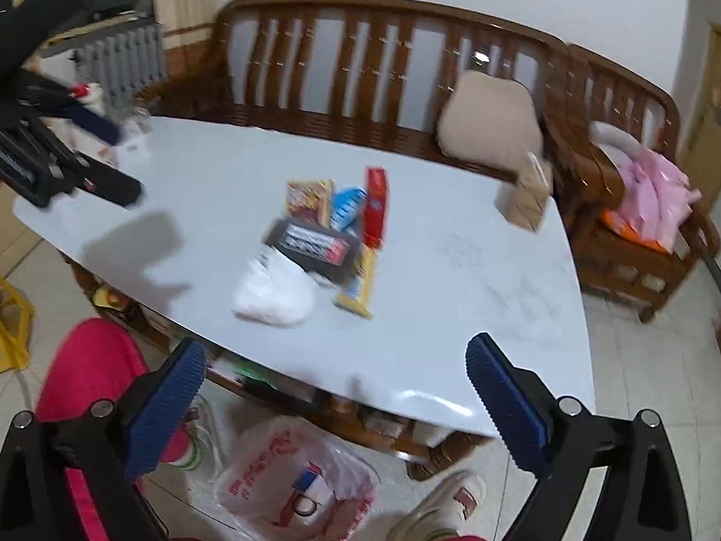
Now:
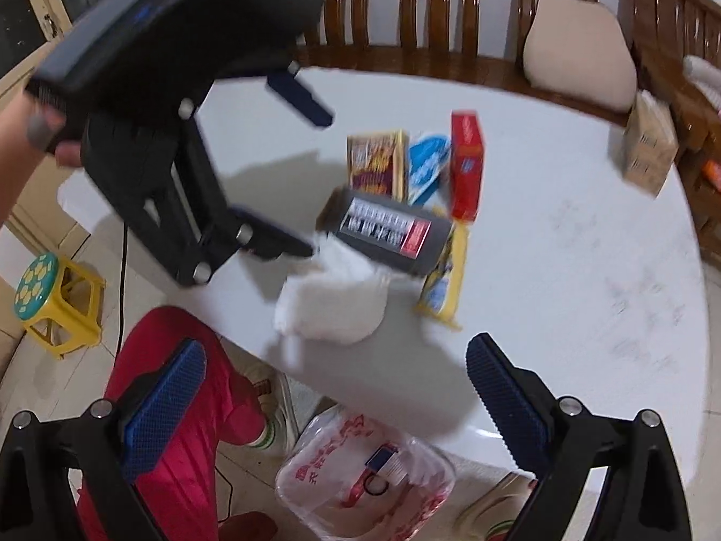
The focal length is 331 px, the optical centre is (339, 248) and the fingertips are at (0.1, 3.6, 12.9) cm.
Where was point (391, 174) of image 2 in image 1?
[320, 211]
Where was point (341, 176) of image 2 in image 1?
[281, 209]
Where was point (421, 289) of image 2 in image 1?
[341, 288]
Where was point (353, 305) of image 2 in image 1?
[290, 295]
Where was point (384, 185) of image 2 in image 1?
[315, 218]
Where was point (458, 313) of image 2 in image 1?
[369, 307]
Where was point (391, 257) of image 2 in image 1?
[318, 265]
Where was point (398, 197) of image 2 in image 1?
[325, 227]
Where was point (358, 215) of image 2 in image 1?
[293, 234]
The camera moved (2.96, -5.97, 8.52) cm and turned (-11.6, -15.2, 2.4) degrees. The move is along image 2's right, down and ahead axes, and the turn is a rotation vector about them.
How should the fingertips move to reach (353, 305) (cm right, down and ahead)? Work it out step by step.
Same point in image 1: (290, 295)
Lens distortion: small
Corrected for the turn = (290, 295) rotated by (11.6, 15.2, -2.4) degrees = (379, 227)
Shift in y = 227 − 305 = -78 px
Pixels from centre = 227 − 248 = -21 px
Depth = (focal length × move down − pixels from centre × move ahead) ÷ shift = (331 × (-5.97) − (-21) × 8.52) ÷ (-78) = (-1976.07 − (-178.92)) ÷ (-78) = -1797.15 ÷ (-78) = 23.0 cm
Right of the camera = (x − centre x) × depth ÷ focal length = (353 − 339) × 23.0 ÷ 331 = 1.0 cm
Down from the camera = (y − centre y) × depth ÷ focal length = (305 − 248) × 23.0 ÷ 331 = 4.0 cm
Offset = (right, down, depth) − fingertips = (1.0, 4.0, 23.0) − (0.1, 3.6, 12.9) = (0.9, 0.4, 10.1) cm
Between the fingers? no
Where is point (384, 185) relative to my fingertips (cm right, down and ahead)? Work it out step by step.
Same point in image 1: (315, 218)
Lens distortion: small
Corrected for the turn = (315, 218) rotated by (11.6, 15.2, -2.4) degrees = (402, 146)
Shift in y = 146 − 185 = -39 px
Pixels from centre = 146 − 248 = -102 px
Depth = (focal length × move down − pixels from centre × move ahead) ÷ shift = (331 × (-5.97) − (-102) × 8.52) ÷ (-39) = (-1976.07 − (-869.04)) ÷ (-39) = -1107.03 ÷ (-39) = 28.4 cm
Right of the camera = (x − centre x) × depth ÷ focal length = (384 − 339) × 28.4 ÷ 331 = 3.9 cm
Down from the camera = (y − centre y) × depth ÷ focal length = (185 − 248) × 28.4 ÷ 331 = -5.4 cm
Offset = (right, down, depth) − fingertips = (3.9, -5.4, 28.4) − (0.1, 3.6, 12.9) = (3.8, -9.0, 15.5) cm
Between the fingers? no
